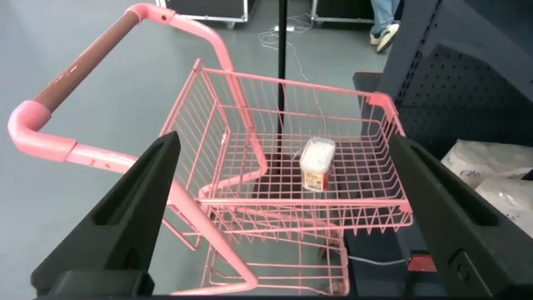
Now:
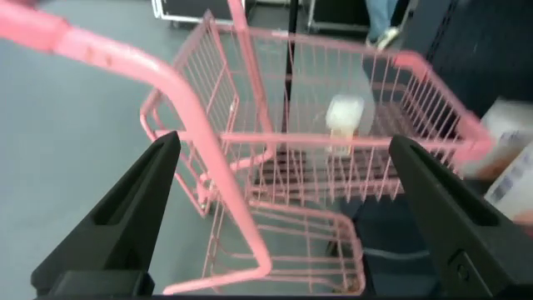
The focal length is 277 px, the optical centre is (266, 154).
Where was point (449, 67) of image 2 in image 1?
[420, 103]
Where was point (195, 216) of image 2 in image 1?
hidden
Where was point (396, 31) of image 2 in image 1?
[399, 27]
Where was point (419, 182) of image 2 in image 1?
on the gripper
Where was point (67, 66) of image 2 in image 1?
hidden
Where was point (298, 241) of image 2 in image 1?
[291, 248]
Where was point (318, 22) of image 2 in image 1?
[321, 17]
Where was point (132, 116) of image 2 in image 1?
[140, 122]
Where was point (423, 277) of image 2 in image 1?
[404, 282]
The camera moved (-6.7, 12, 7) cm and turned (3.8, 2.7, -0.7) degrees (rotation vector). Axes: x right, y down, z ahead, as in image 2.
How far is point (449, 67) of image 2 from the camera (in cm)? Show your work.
In image 1: (420, 103)
Lens distortion: small
Corrected for the turn = (420, 103) rotated by (-3.8, -2.7, 0.7) degrees = (402, 125)
Shift in y = 125 - 67 = 58 px
Pixels from centre = 125 - 154 = -29 px
Depth = (focal length * move down - pixels from centre * move ahead) / shift = (277 * 12 - (-29) * 7) / 58 = (3324 - (-203)) / 58 = 3527 / 58 = 60.8 cm
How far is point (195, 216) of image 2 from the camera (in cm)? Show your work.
In image 1: hidden, so can't triangulate
Depth: about 101.9 cm
